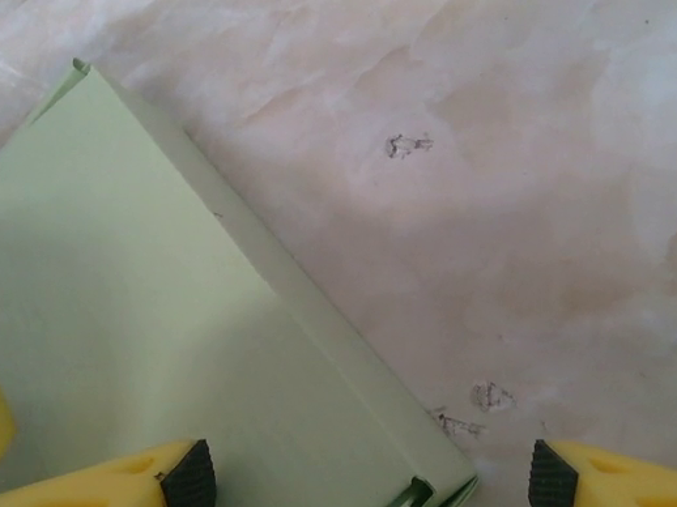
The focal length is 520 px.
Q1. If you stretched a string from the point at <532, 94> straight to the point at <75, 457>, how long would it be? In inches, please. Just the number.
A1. 5.4

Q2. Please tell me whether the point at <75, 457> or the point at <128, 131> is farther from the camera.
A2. point at <128, 131>

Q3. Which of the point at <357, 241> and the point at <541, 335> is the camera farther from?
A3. point at <357, 241>

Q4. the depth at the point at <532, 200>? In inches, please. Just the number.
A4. 4.9

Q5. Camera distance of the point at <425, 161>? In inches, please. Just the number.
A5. 5.5

